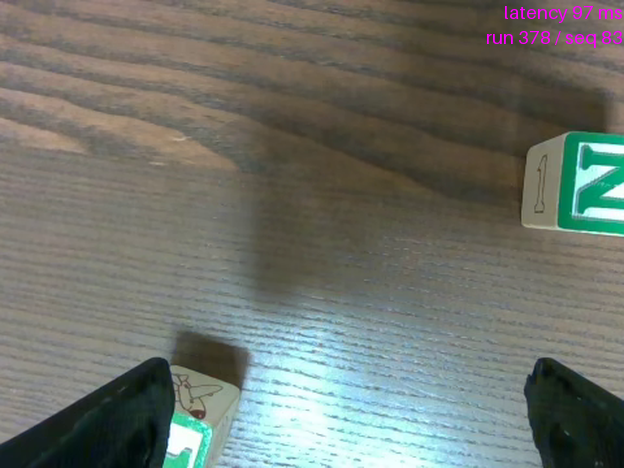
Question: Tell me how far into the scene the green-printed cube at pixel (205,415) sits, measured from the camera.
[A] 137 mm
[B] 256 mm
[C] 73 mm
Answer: A

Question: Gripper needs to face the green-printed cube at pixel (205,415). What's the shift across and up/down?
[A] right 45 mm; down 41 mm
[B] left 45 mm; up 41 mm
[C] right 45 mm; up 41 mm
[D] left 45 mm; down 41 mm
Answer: D

